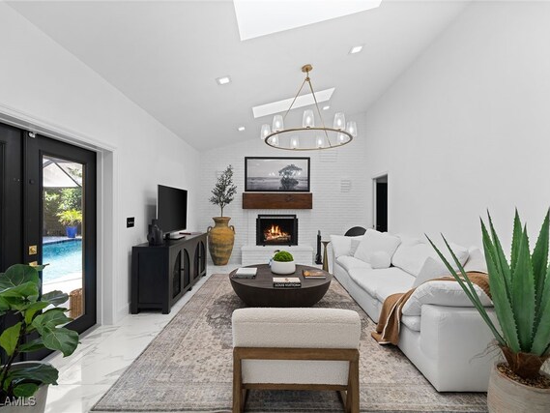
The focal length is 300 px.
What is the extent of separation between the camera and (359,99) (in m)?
5.50

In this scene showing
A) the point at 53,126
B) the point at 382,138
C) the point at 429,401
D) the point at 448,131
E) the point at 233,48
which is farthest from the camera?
the point at 382,138

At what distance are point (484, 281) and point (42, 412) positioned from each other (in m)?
2.55

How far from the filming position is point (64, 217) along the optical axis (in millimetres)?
2648

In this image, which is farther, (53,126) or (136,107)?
(136,107)

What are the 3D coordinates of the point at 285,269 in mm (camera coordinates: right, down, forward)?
(125, 731, 3512)

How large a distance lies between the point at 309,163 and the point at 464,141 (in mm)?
3603

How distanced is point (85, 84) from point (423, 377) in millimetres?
3508

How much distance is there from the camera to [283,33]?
2.85 m

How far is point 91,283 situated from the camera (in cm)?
300

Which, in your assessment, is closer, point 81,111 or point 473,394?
point 473,394

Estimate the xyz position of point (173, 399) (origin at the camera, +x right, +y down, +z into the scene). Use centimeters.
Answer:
(-62, 118, 186)

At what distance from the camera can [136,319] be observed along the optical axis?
3.24 meters

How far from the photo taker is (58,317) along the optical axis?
4.13 feet

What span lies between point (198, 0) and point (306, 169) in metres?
4.59

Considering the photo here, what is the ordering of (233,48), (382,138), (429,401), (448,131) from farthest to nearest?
1. (382,138)
2. (448,131)
3. (233,48)
4. (429,401)

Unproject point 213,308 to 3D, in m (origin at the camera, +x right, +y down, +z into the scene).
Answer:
(-0.73, 1.19, 3.56)

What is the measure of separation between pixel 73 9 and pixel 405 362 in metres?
3.38

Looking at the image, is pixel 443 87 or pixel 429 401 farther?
pixel 443 87

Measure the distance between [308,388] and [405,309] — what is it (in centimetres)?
104

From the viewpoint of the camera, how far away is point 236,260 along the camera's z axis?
21.2 feet

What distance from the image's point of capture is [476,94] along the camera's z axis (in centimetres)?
293

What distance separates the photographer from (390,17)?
120 inches
